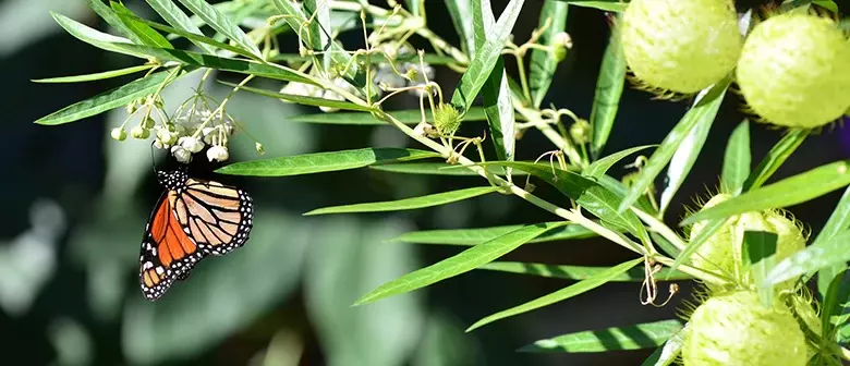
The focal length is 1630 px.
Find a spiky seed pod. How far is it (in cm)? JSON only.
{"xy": [732, 242], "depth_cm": 79.9}
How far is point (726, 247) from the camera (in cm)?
80.6
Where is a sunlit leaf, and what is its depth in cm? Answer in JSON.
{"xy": [323, 162], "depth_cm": 83.0}
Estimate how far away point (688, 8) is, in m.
0.74
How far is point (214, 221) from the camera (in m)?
1.36
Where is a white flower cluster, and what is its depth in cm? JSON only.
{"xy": [184, 131], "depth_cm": 94.0}
